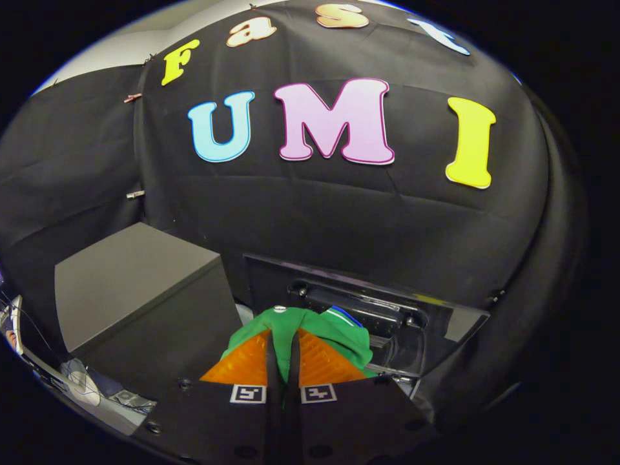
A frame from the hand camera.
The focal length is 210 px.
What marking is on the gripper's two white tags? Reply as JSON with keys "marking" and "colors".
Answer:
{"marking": "square blocky code pattern", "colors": ["black", "white"]}
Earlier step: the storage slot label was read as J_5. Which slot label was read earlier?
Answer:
J_5
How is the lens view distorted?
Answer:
Strong fisheye curve with dark corners
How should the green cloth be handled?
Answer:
Pinch a fold of it firmly and lift slowly so it doesn't slip or snag.
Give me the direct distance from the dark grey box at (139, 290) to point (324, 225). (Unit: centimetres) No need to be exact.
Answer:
I'd say 59 centimeters.
